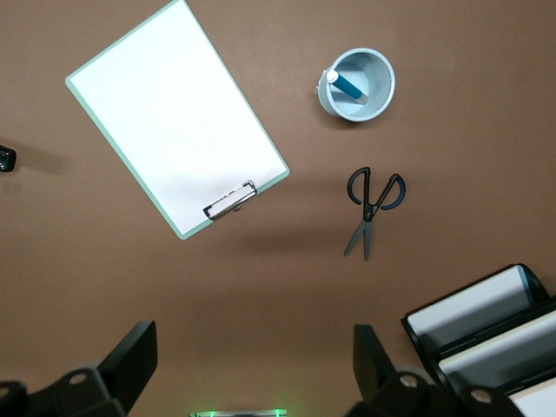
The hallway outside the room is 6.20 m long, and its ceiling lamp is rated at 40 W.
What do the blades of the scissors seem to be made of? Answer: They seem to be made of metal.
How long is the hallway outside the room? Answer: 6.20 m
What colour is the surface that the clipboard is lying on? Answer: Brown
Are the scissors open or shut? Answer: The scissors are slightly open.
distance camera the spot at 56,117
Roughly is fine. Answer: about 527 mm
